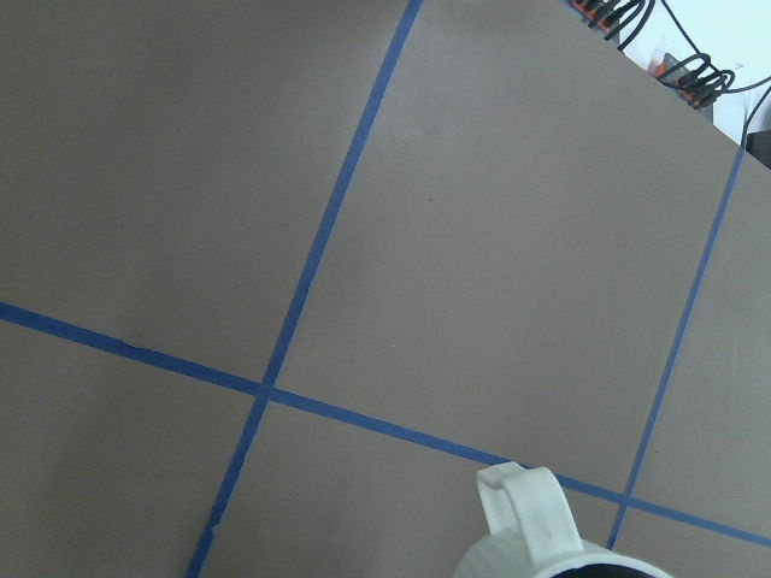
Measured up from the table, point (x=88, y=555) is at 0.000 m.
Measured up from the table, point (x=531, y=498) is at 0.252 m.
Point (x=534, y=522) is 0.255 m above the table.
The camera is 0.405 m above the table.
